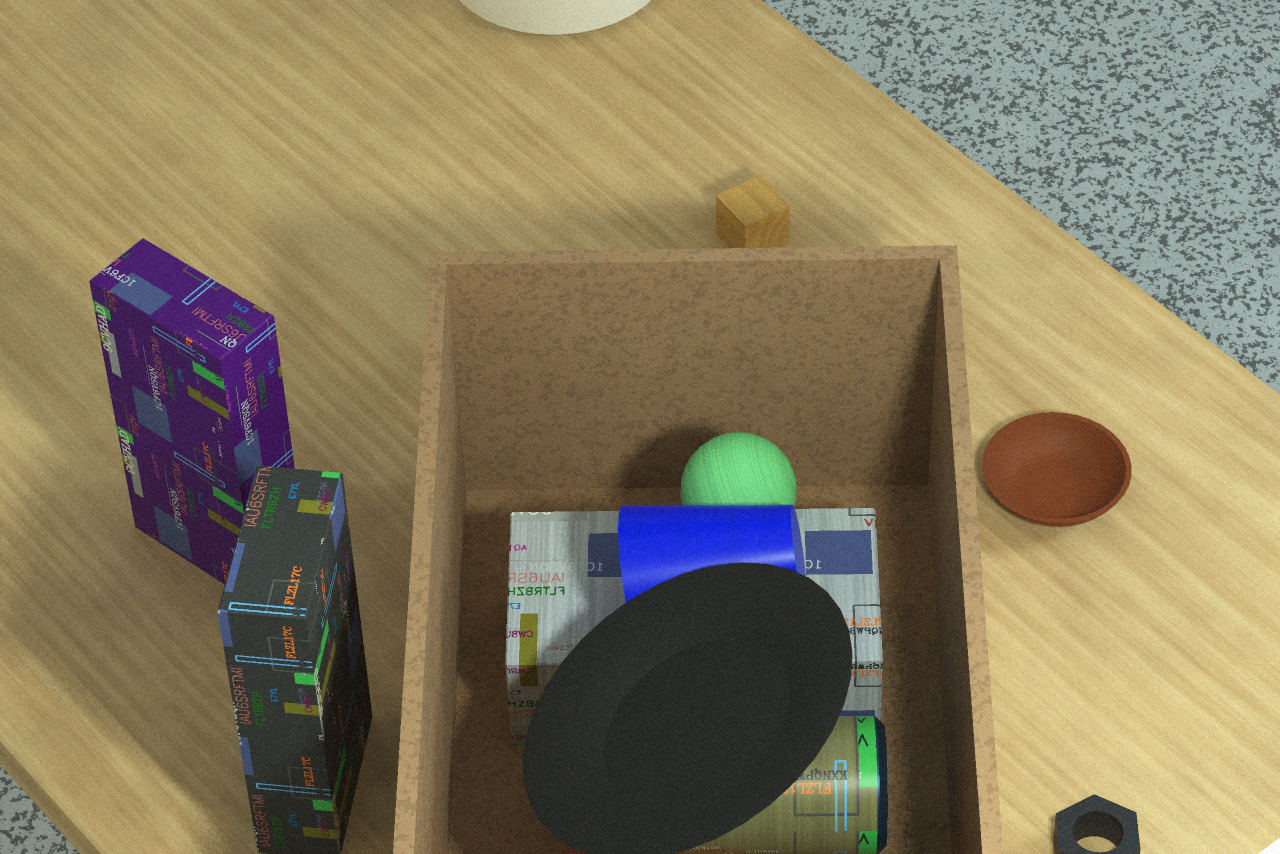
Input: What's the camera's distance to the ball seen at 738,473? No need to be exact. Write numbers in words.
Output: Six feet.
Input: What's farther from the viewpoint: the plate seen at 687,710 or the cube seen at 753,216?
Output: The cube.
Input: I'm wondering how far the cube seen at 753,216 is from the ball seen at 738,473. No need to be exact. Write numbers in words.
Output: One foot.
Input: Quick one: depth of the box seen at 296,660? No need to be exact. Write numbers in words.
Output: Six feet.
